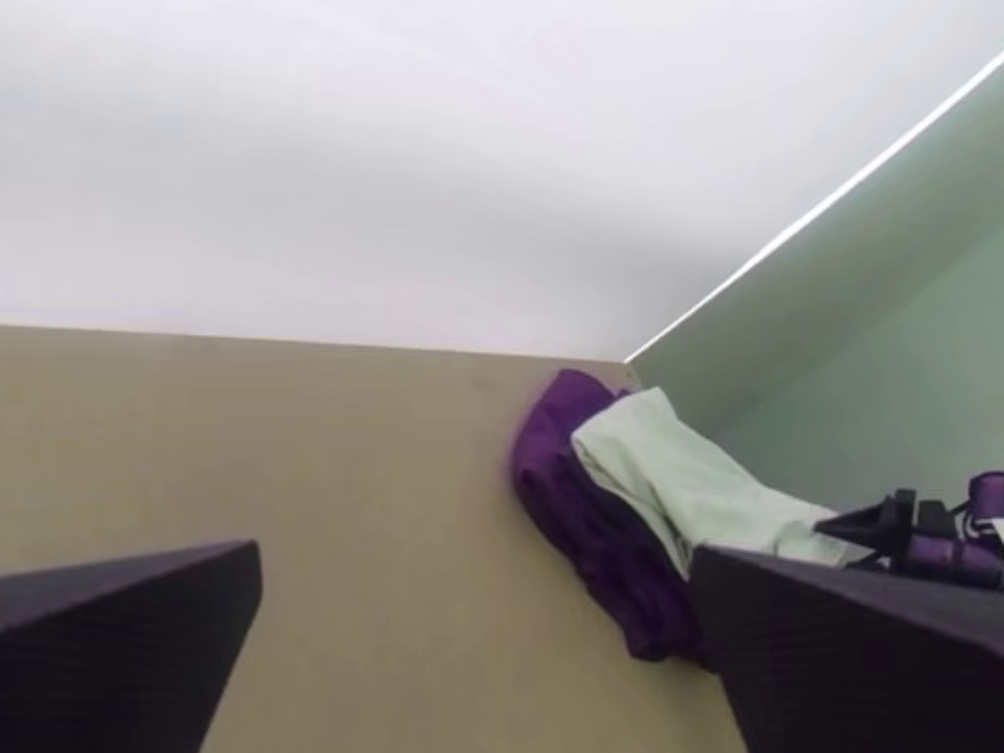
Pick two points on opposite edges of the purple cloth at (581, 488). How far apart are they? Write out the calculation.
Actual span ≈ 29.9 cm
Edge pixels: (546, 390), (645, 660)
Apparent span = √((645 − 546)² + (660 − 390)²) = 288 px
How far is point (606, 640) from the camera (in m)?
0.65
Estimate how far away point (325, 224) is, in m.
0.67
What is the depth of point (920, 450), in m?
1.73
